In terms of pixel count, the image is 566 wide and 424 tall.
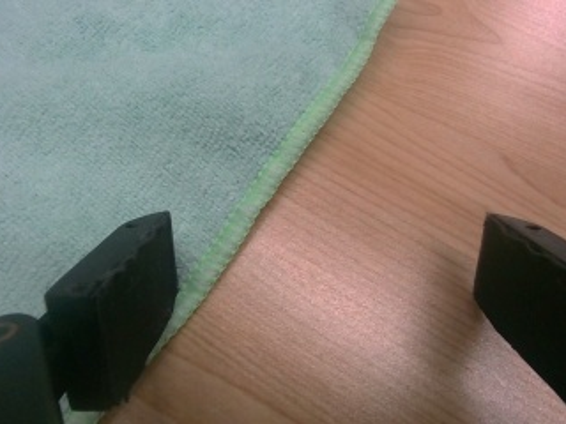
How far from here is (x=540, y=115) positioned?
0.13 meters

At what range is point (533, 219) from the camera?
0.11 meters

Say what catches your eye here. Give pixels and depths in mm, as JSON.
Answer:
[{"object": "cloth", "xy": [96, 106], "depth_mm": 113}, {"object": "hem", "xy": [273, 177], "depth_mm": 103}]

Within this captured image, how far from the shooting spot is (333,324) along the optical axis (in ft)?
0.33

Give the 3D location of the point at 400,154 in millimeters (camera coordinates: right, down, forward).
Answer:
(37, -18, 120)

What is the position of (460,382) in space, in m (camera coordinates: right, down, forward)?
(0.044, 0.043, 0.094)

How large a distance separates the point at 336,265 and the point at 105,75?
91 millimetres

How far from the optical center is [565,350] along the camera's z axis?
61mm

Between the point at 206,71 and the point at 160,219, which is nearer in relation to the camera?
the point at 160,219

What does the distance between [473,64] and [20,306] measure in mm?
156

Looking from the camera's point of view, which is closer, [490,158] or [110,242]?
[110,242]

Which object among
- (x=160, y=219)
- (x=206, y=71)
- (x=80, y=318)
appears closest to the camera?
(x=80, y=318)

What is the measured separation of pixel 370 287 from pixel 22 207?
0.09 meters

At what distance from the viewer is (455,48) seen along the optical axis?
13.9 centimetres

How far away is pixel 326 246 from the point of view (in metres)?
0.11

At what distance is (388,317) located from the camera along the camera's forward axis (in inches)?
3.96

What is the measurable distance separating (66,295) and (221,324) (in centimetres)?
4.6

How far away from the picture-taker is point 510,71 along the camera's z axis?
0.442 ft
